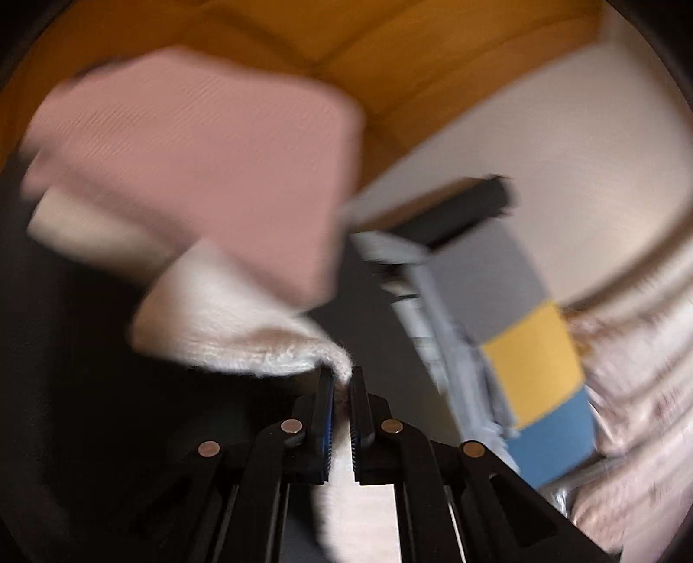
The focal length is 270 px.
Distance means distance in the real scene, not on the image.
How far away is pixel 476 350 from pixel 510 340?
0.555ft

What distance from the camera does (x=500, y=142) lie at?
0.79 meters

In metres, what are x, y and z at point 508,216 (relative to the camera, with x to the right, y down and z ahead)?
(0.658, -0.334, 0.851)

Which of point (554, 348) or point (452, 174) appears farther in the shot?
point (452, 174)

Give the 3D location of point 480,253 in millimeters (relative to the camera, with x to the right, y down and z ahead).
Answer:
(486, -166, 814)

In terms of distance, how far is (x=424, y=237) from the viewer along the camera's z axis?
847mm

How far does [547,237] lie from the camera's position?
797 millimetres

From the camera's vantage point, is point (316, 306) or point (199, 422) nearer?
point (199, 422)

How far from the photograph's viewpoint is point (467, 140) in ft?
2.75

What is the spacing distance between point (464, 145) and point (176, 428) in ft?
3.84

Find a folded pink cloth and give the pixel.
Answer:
(195,160)

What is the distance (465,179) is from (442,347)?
0.66m

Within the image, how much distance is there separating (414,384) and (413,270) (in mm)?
478

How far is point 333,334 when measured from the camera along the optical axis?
280 mm

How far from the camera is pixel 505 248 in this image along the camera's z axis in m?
0.79

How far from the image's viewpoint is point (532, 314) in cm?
76.5

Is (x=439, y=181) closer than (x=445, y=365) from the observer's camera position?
No

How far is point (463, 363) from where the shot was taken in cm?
68.9
